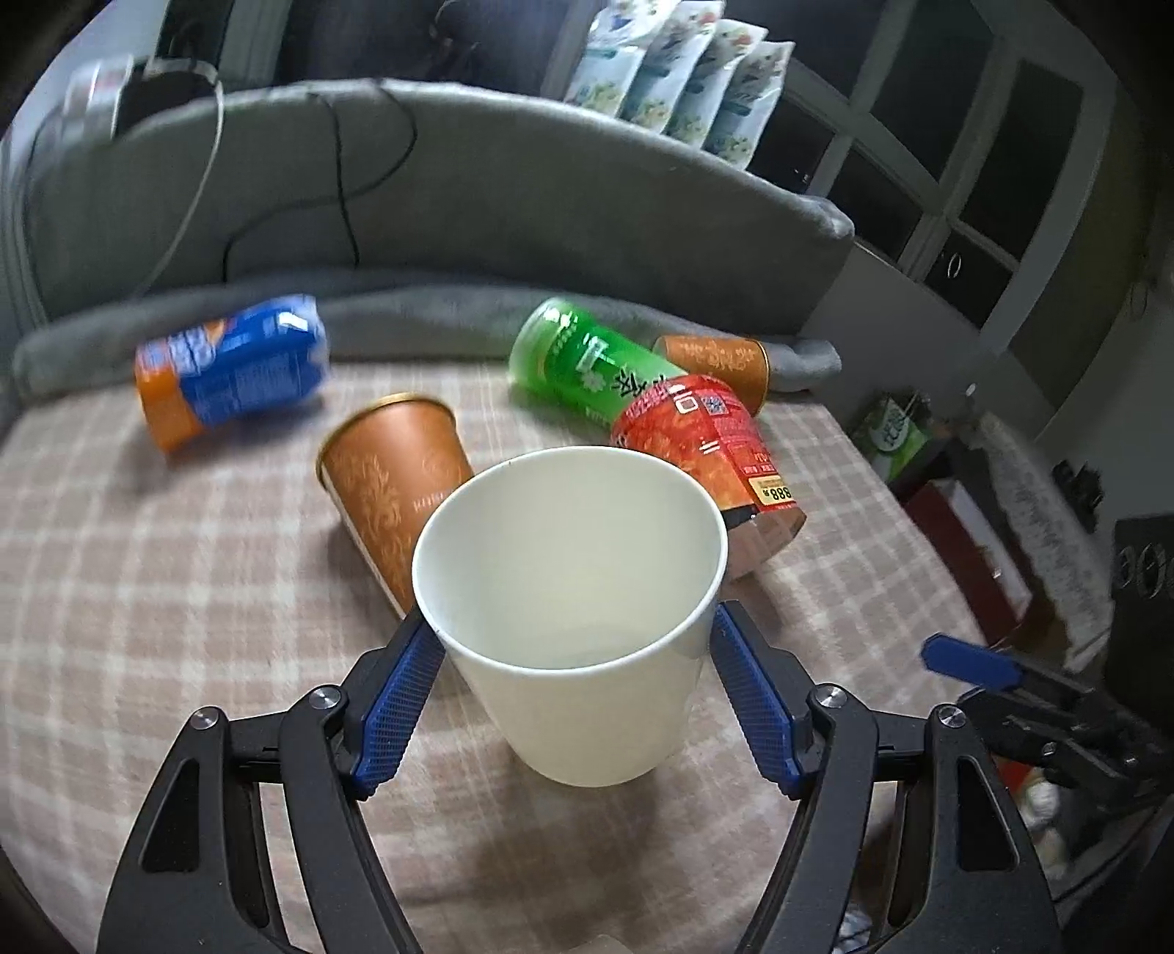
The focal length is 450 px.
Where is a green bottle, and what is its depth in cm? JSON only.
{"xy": [564, 356], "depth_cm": 28.0}
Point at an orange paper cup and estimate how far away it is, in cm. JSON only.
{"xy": [389, 465], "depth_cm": 16.6}
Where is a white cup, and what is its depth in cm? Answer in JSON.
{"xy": [569, 574], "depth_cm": 14.7}
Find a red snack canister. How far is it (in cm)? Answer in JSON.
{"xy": [690, 422], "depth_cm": 21.9}
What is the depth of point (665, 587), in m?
0.134
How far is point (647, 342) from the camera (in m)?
0.357
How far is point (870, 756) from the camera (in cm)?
5.3
